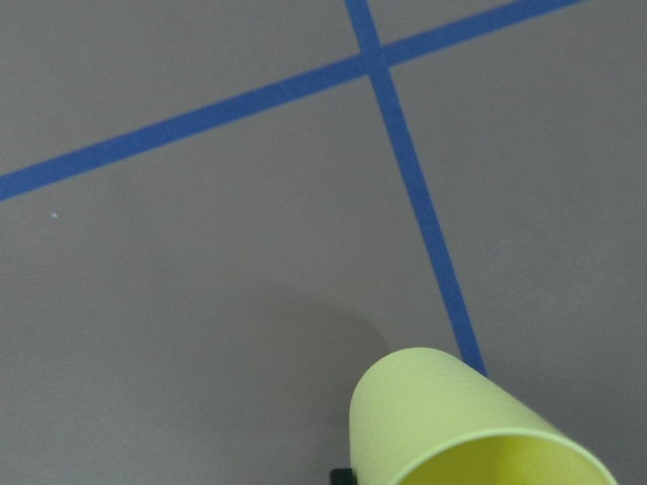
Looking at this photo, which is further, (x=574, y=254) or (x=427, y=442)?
(x=574, y=254)

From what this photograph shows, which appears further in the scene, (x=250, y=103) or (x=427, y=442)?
(x=250, y=103)

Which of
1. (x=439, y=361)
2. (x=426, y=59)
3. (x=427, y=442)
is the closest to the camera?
(x=427, y=442)

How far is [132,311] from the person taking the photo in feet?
0.67

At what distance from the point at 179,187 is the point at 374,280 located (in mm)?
95

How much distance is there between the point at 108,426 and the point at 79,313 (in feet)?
0.17

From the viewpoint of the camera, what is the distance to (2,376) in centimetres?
20.1

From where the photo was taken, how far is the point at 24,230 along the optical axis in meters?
0.20

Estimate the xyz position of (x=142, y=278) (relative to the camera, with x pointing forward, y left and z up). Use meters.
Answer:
(0.204, 0.079, -0.014)

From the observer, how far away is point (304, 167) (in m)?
0.21

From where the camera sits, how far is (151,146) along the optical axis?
0.652ft

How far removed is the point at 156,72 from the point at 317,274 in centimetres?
11.0

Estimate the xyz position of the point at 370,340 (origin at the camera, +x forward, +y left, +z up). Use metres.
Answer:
(0.217, -0.022, -0.044)

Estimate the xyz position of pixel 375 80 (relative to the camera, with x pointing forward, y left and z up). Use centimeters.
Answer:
(20.8, -2.3, 7.3)

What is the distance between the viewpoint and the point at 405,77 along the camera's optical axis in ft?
0.69

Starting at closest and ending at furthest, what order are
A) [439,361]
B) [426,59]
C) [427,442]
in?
[427,442] < [439,361] < [426,59]

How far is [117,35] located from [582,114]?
8.25 inches

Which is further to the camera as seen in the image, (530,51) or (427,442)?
(530,51)

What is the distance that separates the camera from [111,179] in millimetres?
198

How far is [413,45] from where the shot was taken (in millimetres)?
208

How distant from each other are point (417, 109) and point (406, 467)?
149mm

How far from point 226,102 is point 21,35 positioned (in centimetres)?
8.6

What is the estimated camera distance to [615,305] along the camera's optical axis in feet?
0.76
